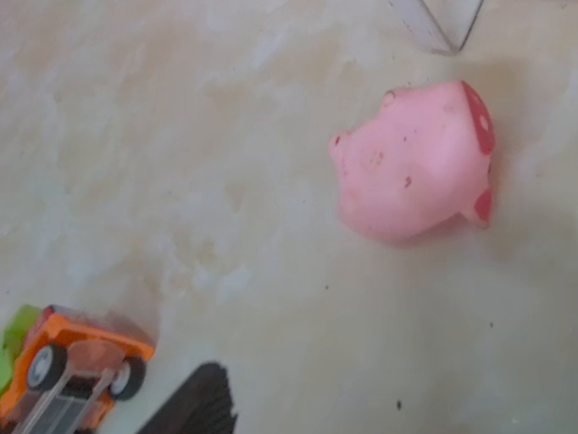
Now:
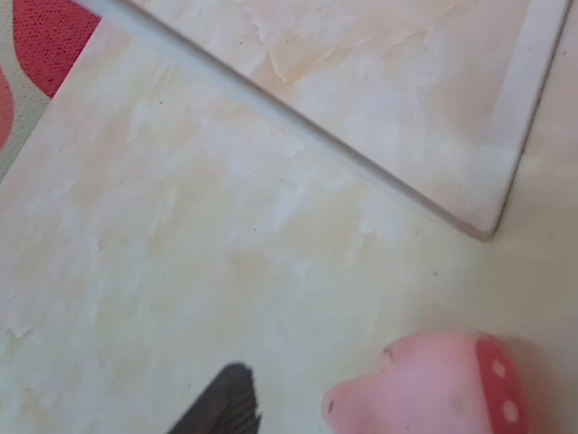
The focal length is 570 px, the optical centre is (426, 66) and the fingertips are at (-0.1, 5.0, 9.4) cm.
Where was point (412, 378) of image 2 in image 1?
[411, 104]
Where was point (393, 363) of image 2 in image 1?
[395, 98]
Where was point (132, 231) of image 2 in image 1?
[95, 84]
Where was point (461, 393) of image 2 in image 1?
[453, 102]
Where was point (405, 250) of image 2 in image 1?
[383, 70]
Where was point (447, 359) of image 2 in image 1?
[442, 88]
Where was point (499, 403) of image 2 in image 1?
[477, 114]
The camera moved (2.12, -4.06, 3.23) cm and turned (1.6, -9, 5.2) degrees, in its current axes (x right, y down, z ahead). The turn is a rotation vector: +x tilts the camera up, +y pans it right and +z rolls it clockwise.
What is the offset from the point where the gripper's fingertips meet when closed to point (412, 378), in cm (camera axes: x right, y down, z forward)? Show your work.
In image 1: (411, 104)
Lens distortion: small
With the camera's turn undone = (411, 104) rotated by (-1.6, 9, -5.2) degrees = (505, 118)
Parallax in y = 118 - 378 = -260 px
Pixels from centre = 118 - 66 = 52 px
Depth = (focal length * move down - pixels from centre * move ahead) / parallax = (570 * (-4.06) - 52 * 3.23) / (-260) = (-2314.2 - 167.96) / (-260) = -2482.16 / (-260) = 9.5 cm
Right of the camera ~ -0.2 cm
Down from the camera ~ 4.9 cm
Offset = (right, down, depth) - fingertips = (-0.2, 4.9, 9.5) - (-0.1, 5.0, 9.4) = (-0.1, -0.1, 0.1) cm
Would closing now pinch that exact spot? yes
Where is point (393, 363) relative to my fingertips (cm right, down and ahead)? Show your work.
In image 1: (395, 98)
Lens distortion: small
With the camera's turn undone = (395, 98) rotated by (-1.6, 9, -5.2) degrees = (488, 113)
Parallax in y = 113 - 363 = -250 px
Pixels from centre = 113 - 66 = 47 px
Depth = (focal length * move down - pixels from centre * move ahead) / parallax = (570 * (-4.06) - 47 * 3.23) / (-250) = (-2314.2 - 151.81) / (-250) = -2466.01 / (-250) = 9.9 cm
Right of the camera ~ -0.6 cm
Down from the camera ~ 4.8 cm
Offset = (right, down, depth) - fingertips = (-0.6, 4.8, 9.9) - (-0.1, 5.0, 9.4) = (-0.5, -0.2, 0.5) cm
Would closing now pinch that exact spot? yes
